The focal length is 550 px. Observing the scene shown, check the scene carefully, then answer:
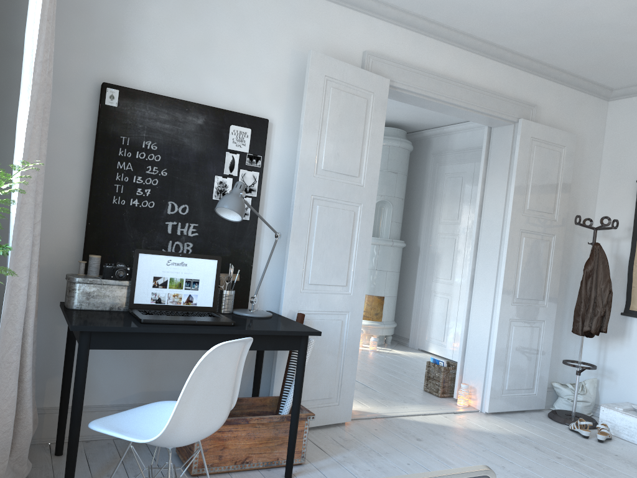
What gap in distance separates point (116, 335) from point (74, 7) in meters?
1.73

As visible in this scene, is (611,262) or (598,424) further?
(611,262)

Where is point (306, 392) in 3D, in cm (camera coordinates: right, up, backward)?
(-7, -91, -349)

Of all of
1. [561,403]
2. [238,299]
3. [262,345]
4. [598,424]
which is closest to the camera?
[262,345]

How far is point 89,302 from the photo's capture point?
2625 mm

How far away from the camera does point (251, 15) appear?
3.30 m

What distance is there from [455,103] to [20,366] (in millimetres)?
3255

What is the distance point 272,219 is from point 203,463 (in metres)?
1.47

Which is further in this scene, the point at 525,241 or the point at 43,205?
the point at 525,241

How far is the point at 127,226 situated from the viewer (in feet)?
9.79

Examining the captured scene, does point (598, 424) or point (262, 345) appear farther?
point (598, 424)

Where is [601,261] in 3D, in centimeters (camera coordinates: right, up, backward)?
(223, -9, -434)

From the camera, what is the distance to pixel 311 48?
11.5 ft

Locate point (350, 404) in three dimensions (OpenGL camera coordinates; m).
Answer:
(0.22, -1.05, -3.73)

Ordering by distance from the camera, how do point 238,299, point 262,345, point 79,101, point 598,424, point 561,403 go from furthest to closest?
point 561,403 → point 598,424 → point 238,299 → point 79,101 → point 262,345

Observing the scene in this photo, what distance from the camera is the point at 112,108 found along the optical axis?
291 cm

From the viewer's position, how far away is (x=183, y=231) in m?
3.13

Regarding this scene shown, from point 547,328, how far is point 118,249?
347 cm

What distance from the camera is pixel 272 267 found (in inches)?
137

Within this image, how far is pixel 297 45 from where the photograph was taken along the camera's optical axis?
136 inches

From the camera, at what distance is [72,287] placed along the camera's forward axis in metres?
2.60

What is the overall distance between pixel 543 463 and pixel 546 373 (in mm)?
1370

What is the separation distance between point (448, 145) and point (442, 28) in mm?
3111
